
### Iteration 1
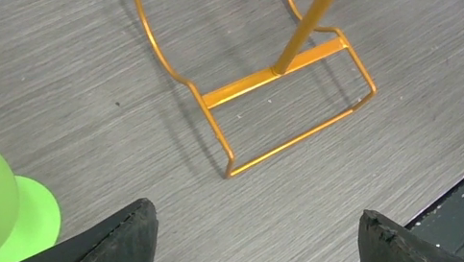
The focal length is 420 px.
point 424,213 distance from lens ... 39.7 cm.

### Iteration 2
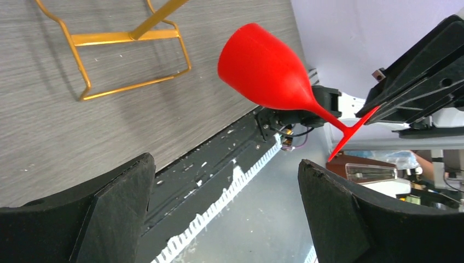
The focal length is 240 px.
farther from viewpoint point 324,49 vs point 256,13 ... Point 324,49.
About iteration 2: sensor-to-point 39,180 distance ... 25.6 cm.
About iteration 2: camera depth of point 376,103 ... 23.8 cm.
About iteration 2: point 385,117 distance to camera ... 26.2 cm.
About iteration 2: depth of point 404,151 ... 78.4 cm.
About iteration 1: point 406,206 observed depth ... 39.4 cm.
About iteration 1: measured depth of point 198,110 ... 38.4 cm.
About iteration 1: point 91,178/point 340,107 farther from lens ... Point 340,107.
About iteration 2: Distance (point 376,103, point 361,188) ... 18.2 cm.
